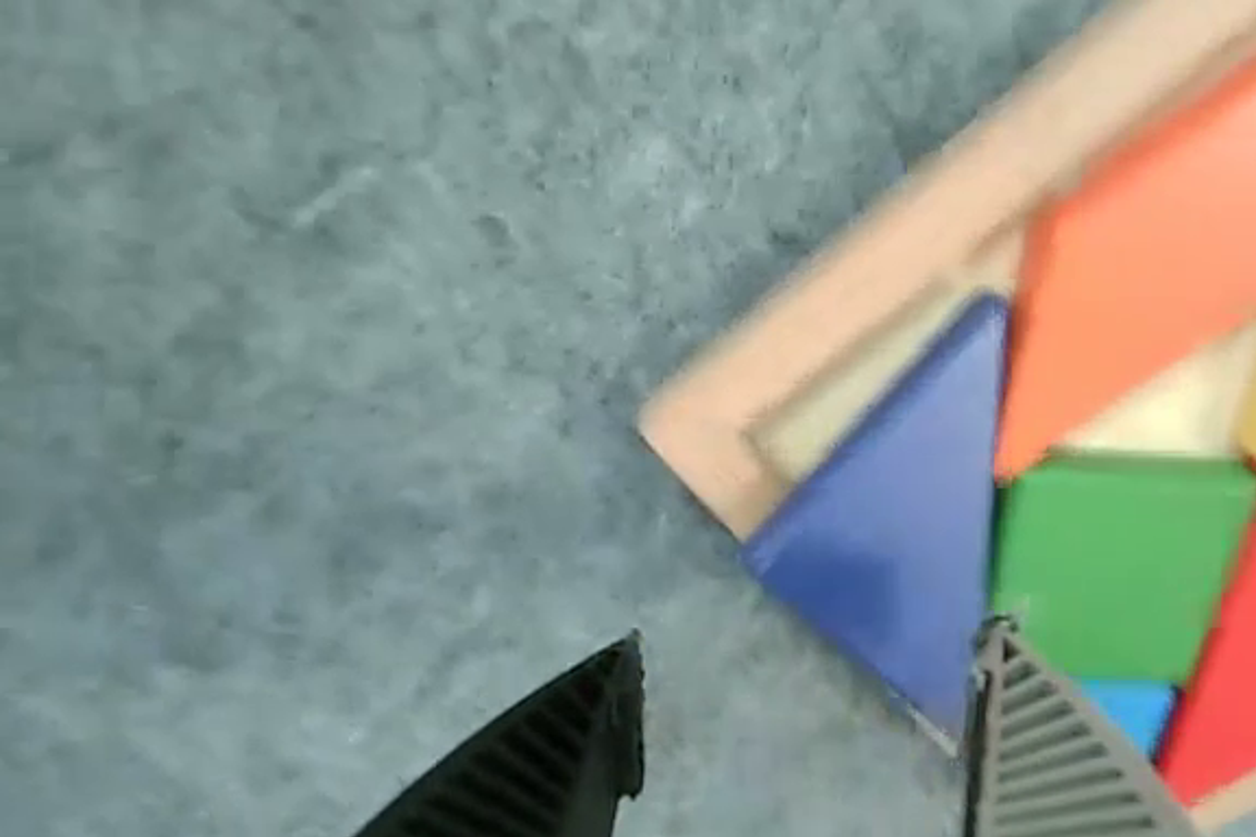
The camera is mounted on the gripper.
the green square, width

approx. 0.033 m

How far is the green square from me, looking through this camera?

approx. 0.137 m

